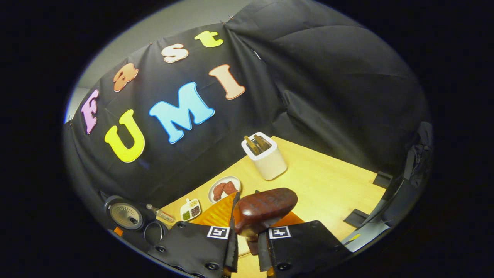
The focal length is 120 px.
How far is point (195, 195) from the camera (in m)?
0.658
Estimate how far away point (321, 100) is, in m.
0.661
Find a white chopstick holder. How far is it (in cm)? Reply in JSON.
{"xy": [265, 158], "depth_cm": 46.3}
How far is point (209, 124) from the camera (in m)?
0.757
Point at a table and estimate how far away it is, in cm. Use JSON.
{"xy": [328, 181], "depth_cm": 36.7}
